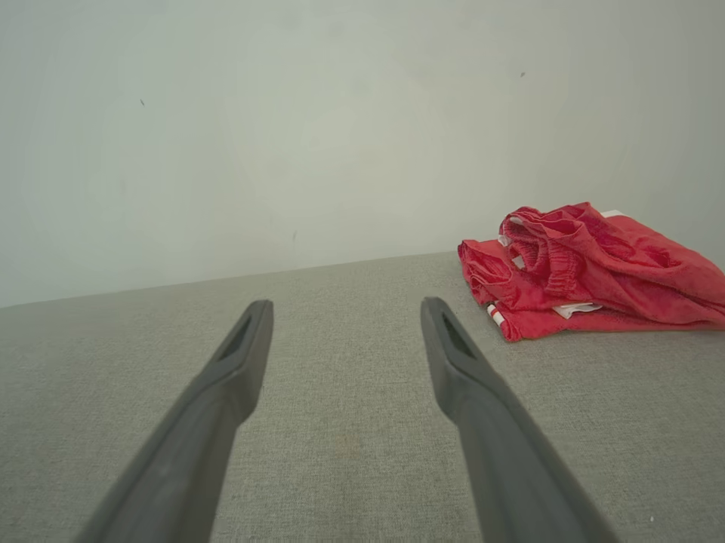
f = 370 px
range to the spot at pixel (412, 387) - 10 inches.
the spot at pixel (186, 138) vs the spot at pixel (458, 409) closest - The spot at pixel (458, 409).
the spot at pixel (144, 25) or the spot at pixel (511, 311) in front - The spot at pixel (511, 311).
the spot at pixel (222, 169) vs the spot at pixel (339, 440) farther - The spot at pixel (222, 169).
